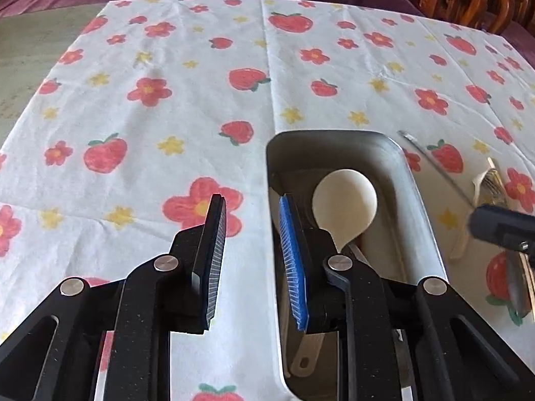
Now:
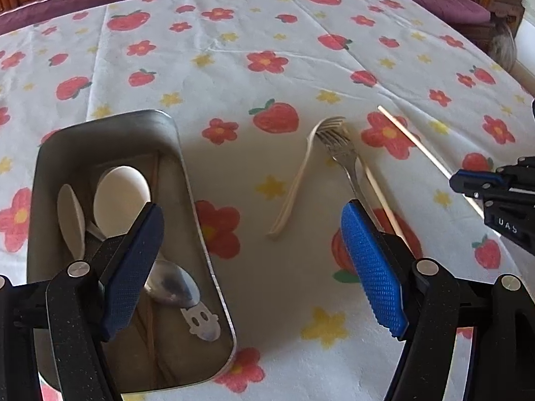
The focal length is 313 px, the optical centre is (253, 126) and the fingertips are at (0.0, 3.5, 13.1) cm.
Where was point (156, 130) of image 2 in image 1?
[374, 152]
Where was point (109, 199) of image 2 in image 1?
[329, 203]
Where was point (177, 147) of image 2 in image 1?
[398, 172]
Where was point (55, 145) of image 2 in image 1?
[278, 144]
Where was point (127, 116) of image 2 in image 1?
[351, 133]
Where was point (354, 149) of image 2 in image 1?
[506, 199]
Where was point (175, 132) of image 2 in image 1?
[397, 158]
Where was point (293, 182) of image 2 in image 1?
[465, 218]
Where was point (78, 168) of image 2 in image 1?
[279, 171]
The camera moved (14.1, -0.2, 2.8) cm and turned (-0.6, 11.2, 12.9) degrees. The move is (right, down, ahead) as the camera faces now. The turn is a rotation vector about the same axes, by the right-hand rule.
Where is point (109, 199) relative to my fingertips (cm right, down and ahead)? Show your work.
Same point in image 1: (329, 203)
Lens distortion: too large to triangulate
Depth ~ 22.1 cm
Right of the camera ~ -11.3 cm
Down from the camera ~ 5.8 cm
Offset = (right, down, depth) - fingertips = (-11.3, 5.8, 22.1) - (0.0, 3.5, 13.1) = (-11.3, 2.3, 9.0) cm
Is that point where the fingertips would close? no
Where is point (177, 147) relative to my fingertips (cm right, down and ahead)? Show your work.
Same point in image 1: (398, 172)
Lens distortion: too large to triangulate
Depth ~ 25.4 cm
Right of the camera ~ -6.3 cm
Down from the camera ~ 1.8 cm
Offset = (right, down, depth) - fingertips = (-6.3, 1.8, 25.4) - (0.0, 3.5, 13.1) = (-6.3, -1.7, 12.3) cm
Is that point where the fingertips would close? no
